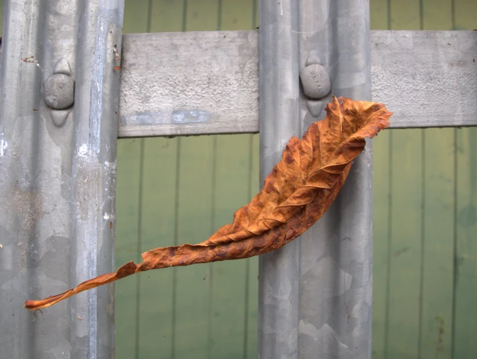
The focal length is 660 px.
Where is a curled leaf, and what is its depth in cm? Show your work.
Pixel: (276, 198)
Edge pixels: (27, 307), (389, 116)
Apparent span = sqrt((389 - 27)**2 + (307 - 116)**2) = 409 px
Physical span ~ 23.5 cm
Depth = focal length * physical span / apparent span = 660 * 23.5 / 409 = 37.9 cm
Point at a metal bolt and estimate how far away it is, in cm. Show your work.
Pixel: (315, 81)
Edge pixels: (310, 65), (320, 97)
Apparent span = sqrt((320 - 310)**2 + (97 - 65)**2) = 34 px
Physical span ~ 2.1 cm
Depth = focal length * physical span / apparent span = 660 * 2.1 / 34 = 40.8 cm
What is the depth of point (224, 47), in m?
0.418
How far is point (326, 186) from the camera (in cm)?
37.4
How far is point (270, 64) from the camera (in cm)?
39.8
